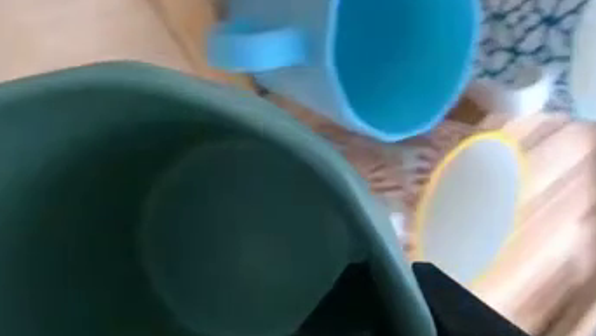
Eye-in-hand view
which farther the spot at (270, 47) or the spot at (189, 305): spot at (270, 47)
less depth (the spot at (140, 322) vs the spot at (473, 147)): spot at (140, 322)
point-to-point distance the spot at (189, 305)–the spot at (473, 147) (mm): 165
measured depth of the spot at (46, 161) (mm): 111
